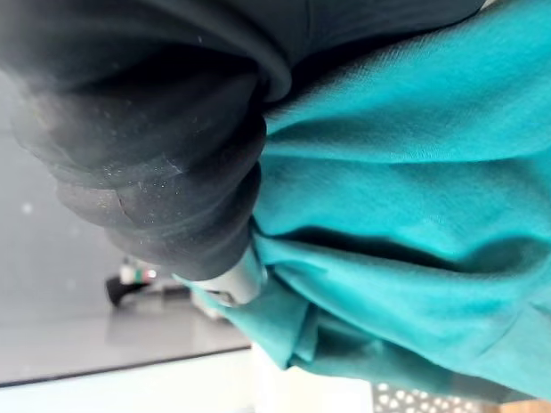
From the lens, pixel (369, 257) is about 0.100 m away.
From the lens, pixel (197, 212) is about 0.069 m away.
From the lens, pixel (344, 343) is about 0.139 m away.
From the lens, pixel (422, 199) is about 0.087 m away.
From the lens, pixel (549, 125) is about 0.079 m away.
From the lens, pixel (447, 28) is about 0.068 m away.
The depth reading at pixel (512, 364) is 0.124 m.
